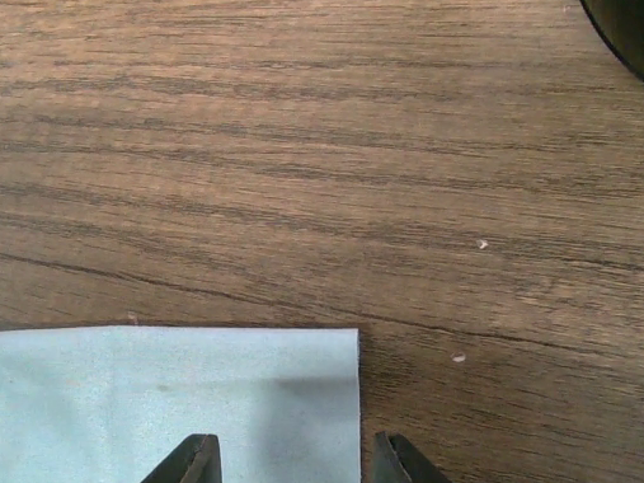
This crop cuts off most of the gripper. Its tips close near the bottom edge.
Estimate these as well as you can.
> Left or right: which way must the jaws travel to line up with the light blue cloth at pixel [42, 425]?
left
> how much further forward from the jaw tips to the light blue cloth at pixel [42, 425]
approximately 30 millimetres
